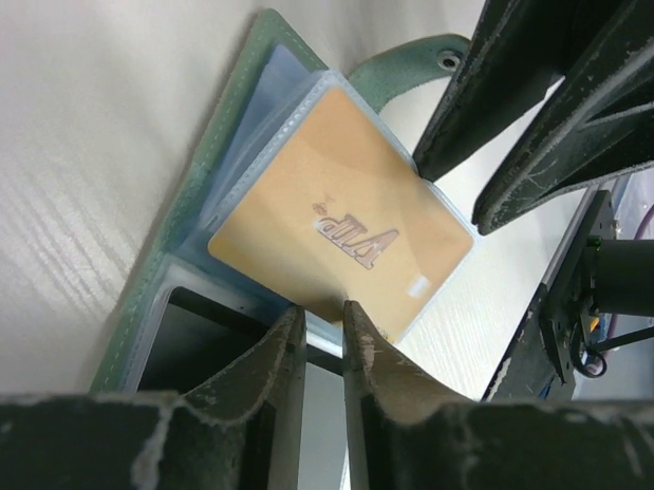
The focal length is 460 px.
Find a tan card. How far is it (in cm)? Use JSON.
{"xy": [339, 231], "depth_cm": 13.2}
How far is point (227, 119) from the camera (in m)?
0.134
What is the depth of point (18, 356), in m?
0.097
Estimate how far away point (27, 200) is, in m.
0.098
